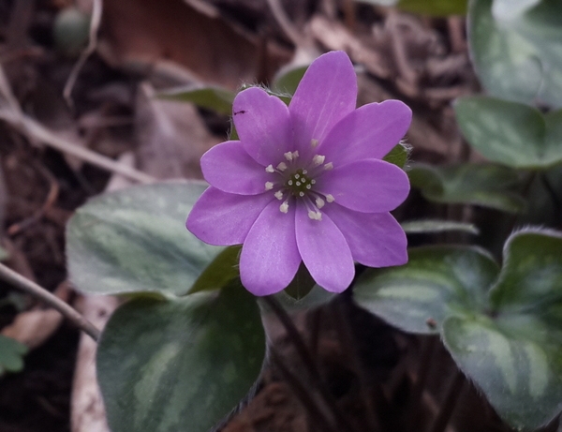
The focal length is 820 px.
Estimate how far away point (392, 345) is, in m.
0.130
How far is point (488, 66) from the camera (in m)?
0.124
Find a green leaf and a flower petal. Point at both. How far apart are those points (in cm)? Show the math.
Green leaf: pixel (138, 242), depth: about 10.2 cm
Flower petal: pixel (322, 98), depth: about 8.3 cm
Offset in the image plane: about 2.7 cm
Depth offset = 10.2 - 8.3 = 1.9 cm
Total distance = sqrt(offset in the image plane^2 + depth offset^2) = sqrt(2.7^2 + 1.9^2) = 3.3 cm
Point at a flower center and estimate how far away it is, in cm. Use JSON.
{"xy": [300, 182], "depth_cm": 9.0}
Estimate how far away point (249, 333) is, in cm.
9.1
